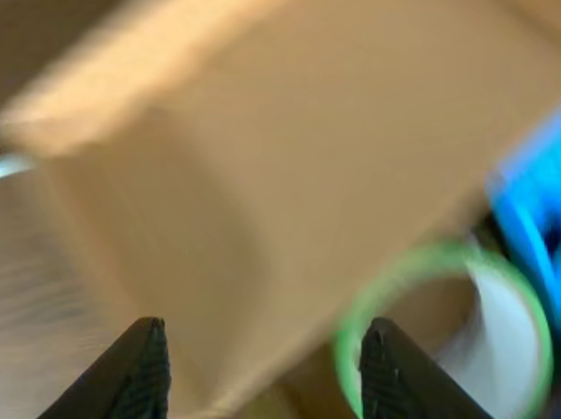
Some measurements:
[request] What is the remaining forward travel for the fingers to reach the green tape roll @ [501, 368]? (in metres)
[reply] 0.105
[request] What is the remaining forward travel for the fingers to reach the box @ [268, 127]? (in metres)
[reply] 0.139
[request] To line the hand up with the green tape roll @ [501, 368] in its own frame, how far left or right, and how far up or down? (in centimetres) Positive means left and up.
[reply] (-10.4, -12.2)
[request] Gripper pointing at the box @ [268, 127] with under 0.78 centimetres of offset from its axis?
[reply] Nope
